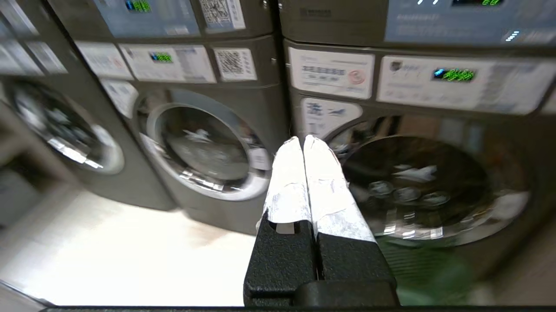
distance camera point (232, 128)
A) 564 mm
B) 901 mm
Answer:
B)
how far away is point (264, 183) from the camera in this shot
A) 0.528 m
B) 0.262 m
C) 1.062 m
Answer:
C)
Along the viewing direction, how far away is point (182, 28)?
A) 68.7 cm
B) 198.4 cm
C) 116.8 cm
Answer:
A)
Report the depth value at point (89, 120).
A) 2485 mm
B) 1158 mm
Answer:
B)
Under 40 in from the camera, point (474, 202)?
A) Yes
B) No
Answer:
A)
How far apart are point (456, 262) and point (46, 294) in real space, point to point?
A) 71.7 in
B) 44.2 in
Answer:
A)
